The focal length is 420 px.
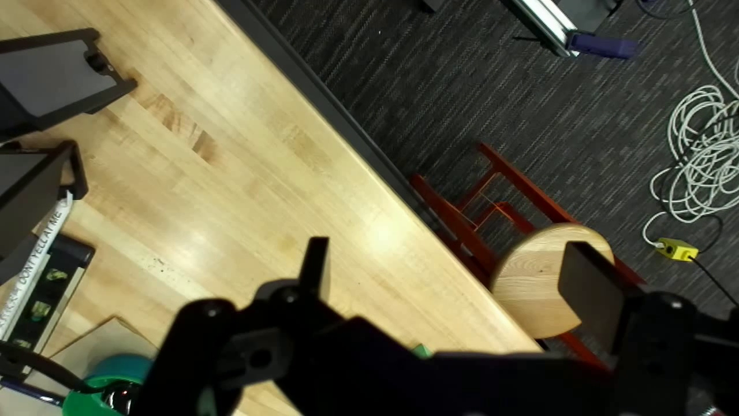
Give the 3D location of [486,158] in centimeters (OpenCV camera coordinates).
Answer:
(44.2, -18.7, 160.3)

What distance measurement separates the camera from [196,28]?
430 mm

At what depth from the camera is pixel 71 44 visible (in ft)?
1.186

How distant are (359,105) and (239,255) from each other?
1.019m

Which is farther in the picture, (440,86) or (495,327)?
(440,86)

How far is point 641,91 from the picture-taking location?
5.298 feet

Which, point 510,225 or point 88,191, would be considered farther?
point 510,225

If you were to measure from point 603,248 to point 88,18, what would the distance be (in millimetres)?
1086

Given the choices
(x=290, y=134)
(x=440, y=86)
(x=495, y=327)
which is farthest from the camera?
(x=440, y=86)

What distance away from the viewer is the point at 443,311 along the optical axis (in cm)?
61.8

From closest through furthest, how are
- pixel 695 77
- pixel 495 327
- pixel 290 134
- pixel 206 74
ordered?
pixel 206 74
pixel 290 134
pixel 495 327
pixel 695 77

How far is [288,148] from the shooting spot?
0.491 metres

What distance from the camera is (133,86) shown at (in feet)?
1.391

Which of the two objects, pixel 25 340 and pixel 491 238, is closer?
pixel 25 340

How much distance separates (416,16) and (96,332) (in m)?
1.250

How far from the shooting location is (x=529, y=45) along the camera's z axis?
1.472 meters

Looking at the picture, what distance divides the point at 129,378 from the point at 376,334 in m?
0.563

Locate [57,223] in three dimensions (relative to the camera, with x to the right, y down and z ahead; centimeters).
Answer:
(-34.4, 1.7, 46.6)

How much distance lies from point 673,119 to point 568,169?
1.501ft

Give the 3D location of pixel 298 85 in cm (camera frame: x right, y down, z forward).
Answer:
(-23.0, -39.7, 136.8)

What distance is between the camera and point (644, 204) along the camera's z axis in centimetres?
181.9

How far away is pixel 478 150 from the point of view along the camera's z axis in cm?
158.9

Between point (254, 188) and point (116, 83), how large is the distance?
17.3 centimetres
